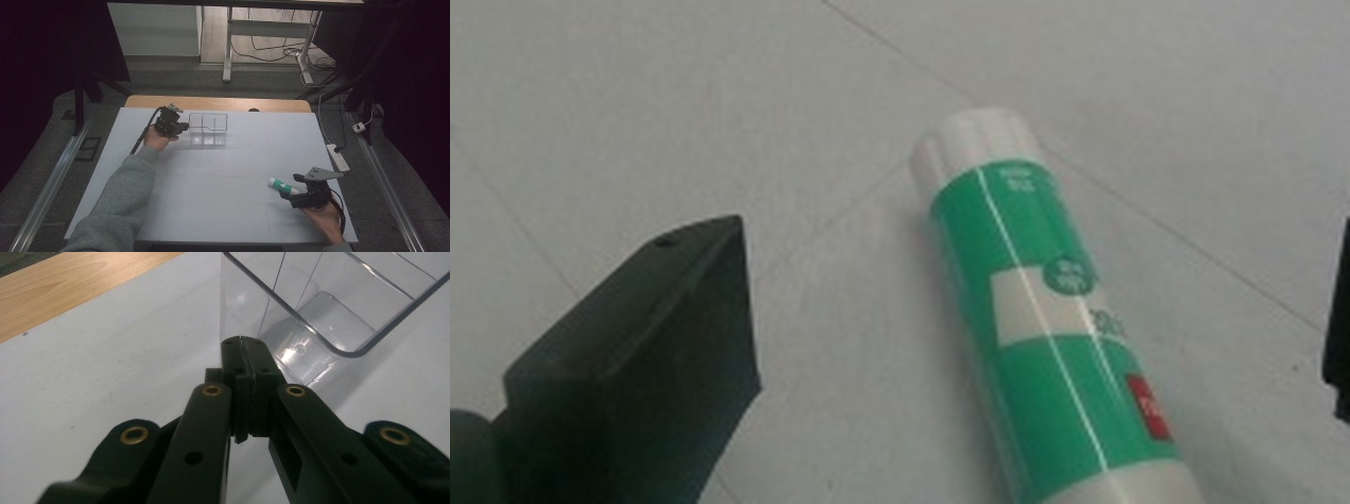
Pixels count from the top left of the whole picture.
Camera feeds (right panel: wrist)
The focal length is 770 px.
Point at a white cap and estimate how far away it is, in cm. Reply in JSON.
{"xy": [981, 149], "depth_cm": 13.9}
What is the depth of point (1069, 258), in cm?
12.5
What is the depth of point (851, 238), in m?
0.161
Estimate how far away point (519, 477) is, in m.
0.065
